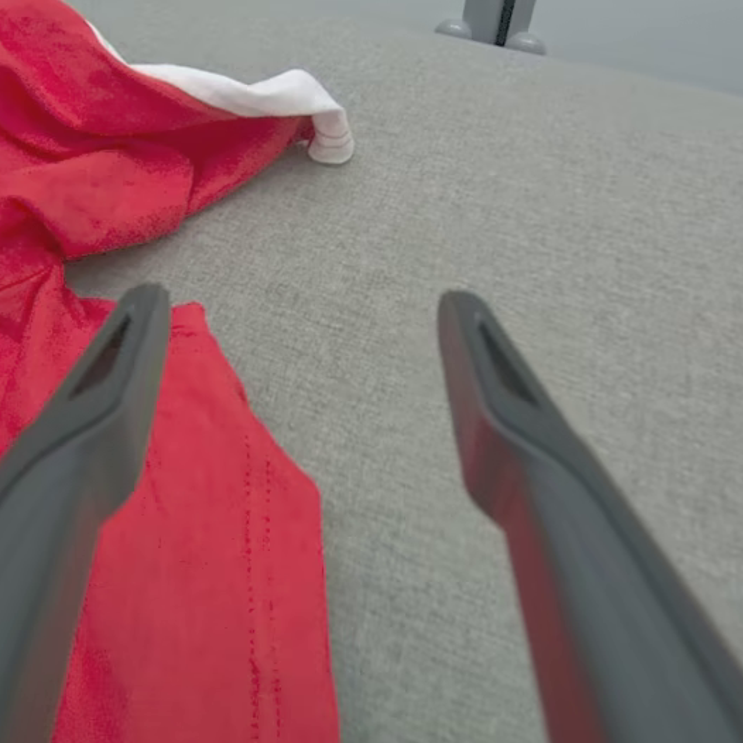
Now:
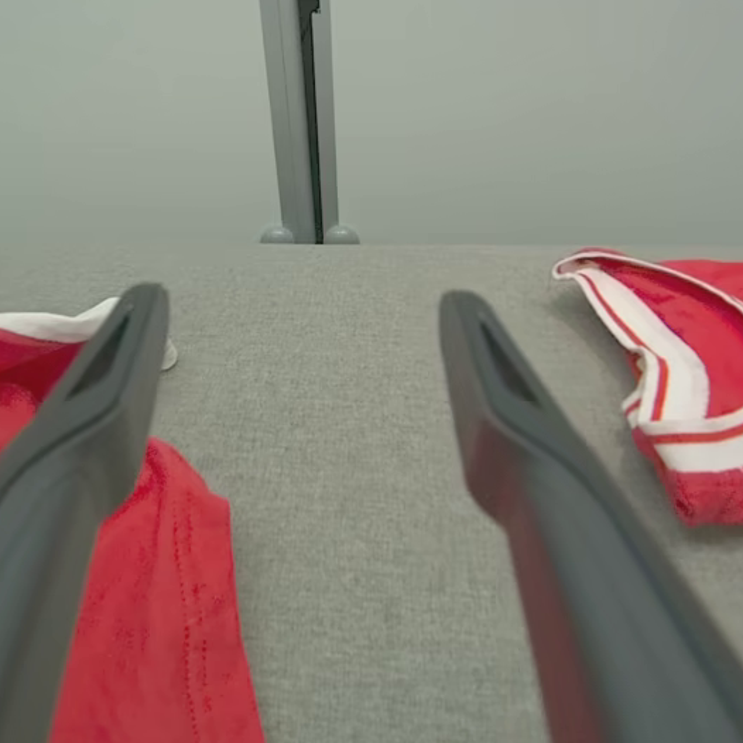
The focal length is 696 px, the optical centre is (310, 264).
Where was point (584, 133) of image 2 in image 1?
out of view
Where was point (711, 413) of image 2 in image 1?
out of view
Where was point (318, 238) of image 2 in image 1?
[500, 41]
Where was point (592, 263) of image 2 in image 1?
out of view
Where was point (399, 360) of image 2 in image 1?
[611, 213]
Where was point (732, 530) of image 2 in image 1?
out of view
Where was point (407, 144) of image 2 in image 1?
out of view
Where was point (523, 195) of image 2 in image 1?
out of view
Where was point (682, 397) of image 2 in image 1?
out of view
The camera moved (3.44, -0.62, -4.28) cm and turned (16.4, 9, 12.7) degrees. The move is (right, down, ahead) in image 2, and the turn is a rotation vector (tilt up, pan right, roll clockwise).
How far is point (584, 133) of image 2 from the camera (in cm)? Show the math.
In image 1: out of view, so can't triangulate
Estimated depth ≈ 67.6 cm
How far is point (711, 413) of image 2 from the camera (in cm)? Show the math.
In image 1: out of view, so can't triangulate
Estimated depth ≈ 24.3 cm
